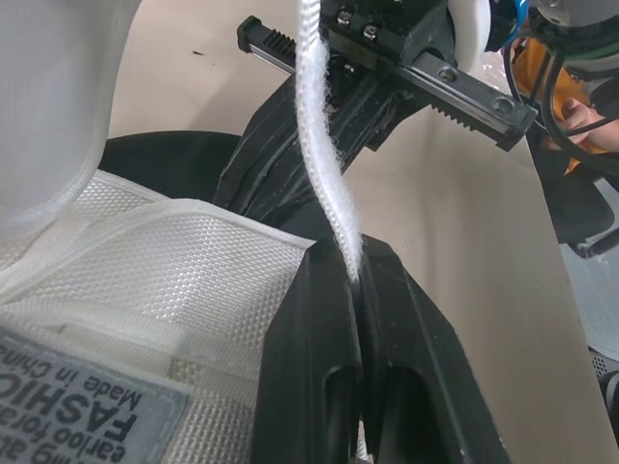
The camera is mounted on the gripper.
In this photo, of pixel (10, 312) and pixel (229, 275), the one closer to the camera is pixel (10, 312).
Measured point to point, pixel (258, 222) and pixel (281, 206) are one centimetre apart.
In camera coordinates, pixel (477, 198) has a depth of twenty-four centimetres.
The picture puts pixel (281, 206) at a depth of eleven centimetres.
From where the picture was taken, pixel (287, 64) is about seventeen centimetres away.
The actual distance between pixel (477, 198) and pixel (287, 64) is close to fifteen centimetres.
